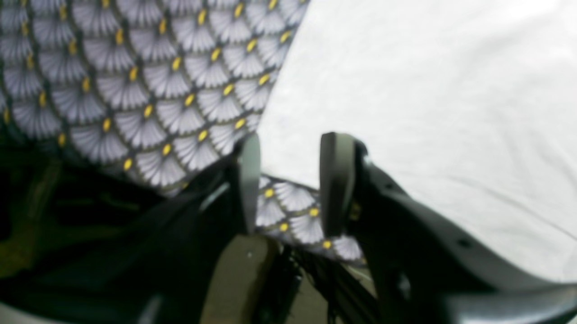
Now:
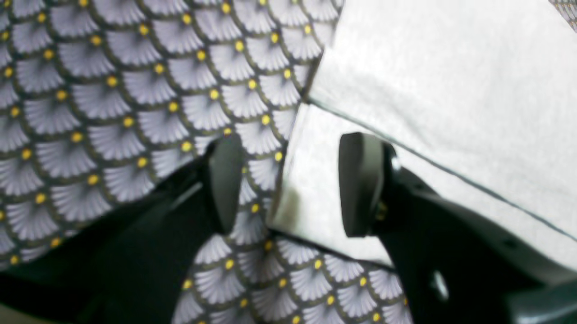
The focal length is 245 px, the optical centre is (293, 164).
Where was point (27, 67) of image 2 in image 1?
out of view
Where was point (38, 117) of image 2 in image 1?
out of view
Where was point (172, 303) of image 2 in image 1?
on the gripper
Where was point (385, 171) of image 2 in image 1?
on the gripper
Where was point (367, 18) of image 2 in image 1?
out of view
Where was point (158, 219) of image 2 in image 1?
on the gripper
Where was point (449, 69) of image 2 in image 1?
out of view
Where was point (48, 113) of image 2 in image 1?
out of view
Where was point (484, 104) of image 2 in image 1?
out of view
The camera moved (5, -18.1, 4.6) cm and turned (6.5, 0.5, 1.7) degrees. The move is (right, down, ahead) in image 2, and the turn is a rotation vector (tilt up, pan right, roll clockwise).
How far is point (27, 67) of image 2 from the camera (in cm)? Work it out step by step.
In image 1: out of view, so can't triangulate
Depth by eye ≈ 14.9 cm
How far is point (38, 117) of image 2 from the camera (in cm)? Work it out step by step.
In image 1: out of view, so can't triangulate
Depth by eye ≈ 14.7 cm
